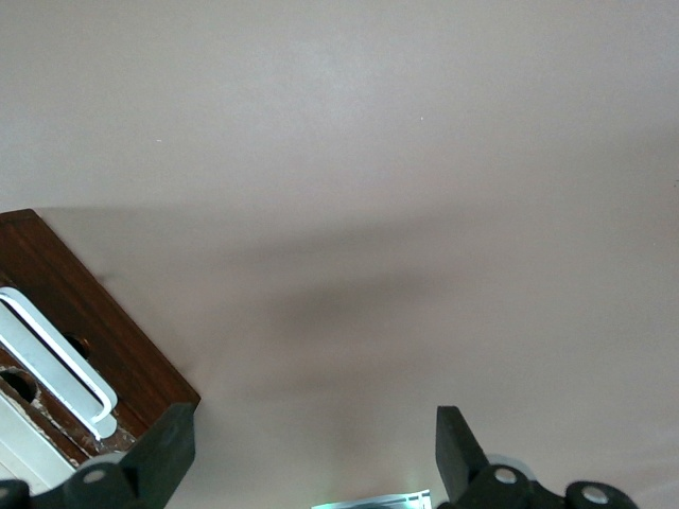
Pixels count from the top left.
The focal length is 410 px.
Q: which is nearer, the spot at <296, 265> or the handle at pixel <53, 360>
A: The handle at pixel <53, 360>, it seems.
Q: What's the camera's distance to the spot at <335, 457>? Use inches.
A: 26.7 inches.
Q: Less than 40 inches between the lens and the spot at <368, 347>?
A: Yep
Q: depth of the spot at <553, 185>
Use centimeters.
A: It's 54.5 centimeters away.
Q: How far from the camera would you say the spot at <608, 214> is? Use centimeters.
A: Roughly 55.8 centimeters from the viewpoint.
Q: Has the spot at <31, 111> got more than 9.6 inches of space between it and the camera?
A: Yep
